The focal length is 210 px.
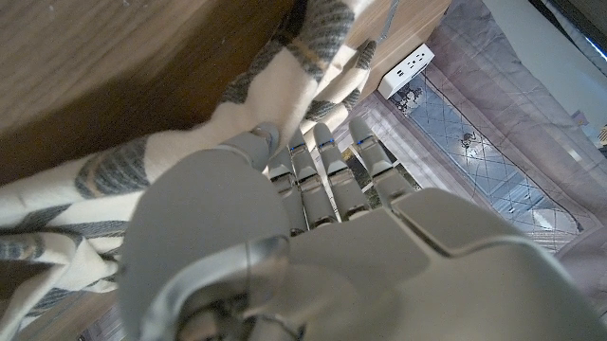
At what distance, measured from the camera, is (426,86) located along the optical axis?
647 mm

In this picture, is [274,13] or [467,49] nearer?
[274,13]

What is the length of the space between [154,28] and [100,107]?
7.2cm

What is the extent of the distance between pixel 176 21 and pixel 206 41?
28 millimetres

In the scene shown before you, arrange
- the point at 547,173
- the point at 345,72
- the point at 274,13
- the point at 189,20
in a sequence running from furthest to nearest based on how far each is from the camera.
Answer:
the point at 547,173 → the point at 345,72 → the point at 274,13 → the point at 189,20

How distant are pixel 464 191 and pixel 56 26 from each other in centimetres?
75.3

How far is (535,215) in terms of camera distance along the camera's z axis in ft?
1.774

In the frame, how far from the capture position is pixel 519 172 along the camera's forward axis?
0.564m

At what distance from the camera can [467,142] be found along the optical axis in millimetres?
602

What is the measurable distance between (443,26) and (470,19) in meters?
0.069

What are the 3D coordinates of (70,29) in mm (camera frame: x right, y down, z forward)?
(-130, -76, 120)

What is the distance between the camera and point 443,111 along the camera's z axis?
628 mm

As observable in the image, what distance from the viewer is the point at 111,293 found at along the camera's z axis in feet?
1.912

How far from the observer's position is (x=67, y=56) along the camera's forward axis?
12.8 centimetres

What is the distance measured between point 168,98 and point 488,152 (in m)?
0.760

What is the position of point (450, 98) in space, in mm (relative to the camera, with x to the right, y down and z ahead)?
(450, -210, 627)

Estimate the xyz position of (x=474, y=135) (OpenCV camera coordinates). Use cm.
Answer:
(50.2, -10.5, 60.2)

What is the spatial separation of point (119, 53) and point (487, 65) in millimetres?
819

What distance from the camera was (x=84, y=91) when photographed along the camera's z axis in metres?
0.149

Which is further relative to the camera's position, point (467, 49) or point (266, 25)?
point (467, 49)

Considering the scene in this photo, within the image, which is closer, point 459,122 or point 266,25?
point 266,25

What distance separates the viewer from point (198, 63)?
18.9 cm

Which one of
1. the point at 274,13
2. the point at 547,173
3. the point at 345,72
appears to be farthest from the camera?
the point at 547,173
